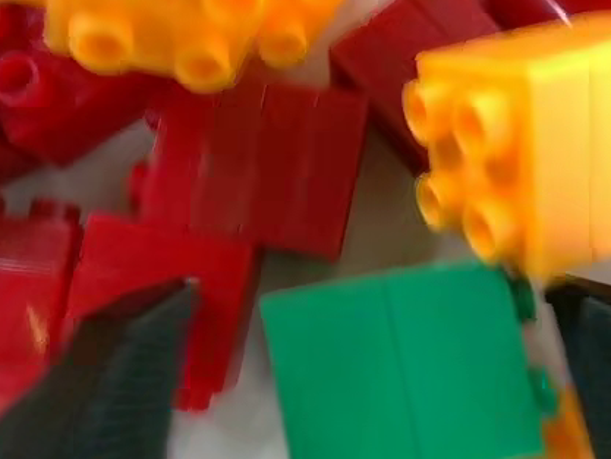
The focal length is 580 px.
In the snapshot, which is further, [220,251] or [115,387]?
[220,251]

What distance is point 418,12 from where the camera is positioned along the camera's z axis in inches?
4.09

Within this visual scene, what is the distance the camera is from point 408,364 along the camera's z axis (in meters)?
0.091

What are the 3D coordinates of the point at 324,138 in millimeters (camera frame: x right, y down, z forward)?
(3, -16, 102)

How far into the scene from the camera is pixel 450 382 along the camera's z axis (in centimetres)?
9.0

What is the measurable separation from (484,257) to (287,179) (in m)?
0.037

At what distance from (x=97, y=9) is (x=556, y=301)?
0.079 metres

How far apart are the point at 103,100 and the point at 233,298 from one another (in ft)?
0.136

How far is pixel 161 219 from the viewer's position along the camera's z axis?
10.2 cm

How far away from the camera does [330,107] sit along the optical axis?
0.336 ft

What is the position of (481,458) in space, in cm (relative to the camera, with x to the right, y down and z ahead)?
(2.7, 3.6, 8.7)

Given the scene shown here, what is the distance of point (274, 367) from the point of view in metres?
0.092

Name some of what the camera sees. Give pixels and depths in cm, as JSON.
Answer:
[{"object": "green block", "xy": [399, 373], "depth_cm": 9.1}]

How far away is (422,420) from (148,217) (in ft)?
0.187

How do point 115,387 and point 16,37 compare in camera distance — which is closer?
point 115,387

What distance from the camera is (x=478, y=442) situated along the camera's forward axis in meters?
0.088

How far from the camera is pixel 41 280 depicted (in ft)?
0.324
